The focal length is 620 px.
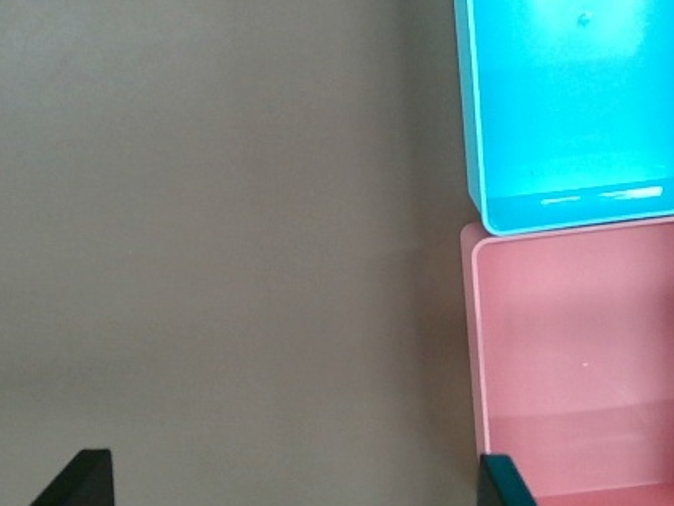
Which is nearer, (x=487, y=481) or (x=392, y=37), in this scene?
(x=487, y=481)

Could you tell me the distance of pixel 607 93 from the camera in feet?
1.807

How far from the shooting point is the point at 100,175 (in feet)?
1.842

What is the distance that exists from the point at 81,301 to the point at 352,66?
334mm

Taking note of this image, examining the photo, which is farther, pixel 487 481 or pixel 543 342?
pixel 543 342

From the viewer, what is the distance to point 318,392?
0.614 meters

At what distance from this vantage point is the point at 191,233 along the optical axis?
575 millimetres

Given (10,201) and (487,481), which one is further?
(10,201)

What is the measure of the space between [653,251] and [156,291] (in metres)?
0.473

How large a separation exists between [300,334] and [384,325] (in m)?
0.081

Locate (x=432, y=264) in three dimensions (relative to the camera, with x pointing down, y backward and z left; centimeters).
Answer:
(1.0, -58.3, -8.9)

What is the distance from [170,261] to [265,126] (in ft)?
0.505

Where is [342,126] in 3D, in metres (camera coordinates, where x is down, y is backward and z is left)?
(-0.113, -0.551, -0.005)

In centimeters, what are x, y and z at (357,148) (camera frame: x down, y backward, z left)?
(-9.4, -55.6, -1.8)

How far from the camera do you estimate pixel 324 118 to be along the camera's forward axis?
21.63 inches

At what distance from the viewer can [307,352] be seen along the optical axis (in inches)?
23.79

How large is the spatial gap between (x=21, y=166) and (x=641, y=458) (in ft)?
2.198

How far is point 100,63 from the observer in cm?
53.7

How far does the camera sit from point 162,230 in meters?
0.574

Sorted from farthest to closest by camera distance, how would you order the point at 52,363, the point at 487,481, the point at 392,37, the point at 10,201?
the point at 52,363 → the point at 10,201 → the point at 392,37 → the point at 487,481

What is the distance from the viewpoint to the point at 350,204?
56.9 centimetres

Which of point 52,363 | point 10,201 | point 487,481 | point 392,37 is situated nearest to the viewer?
point 487,481

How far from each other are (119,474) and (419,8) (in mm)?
535
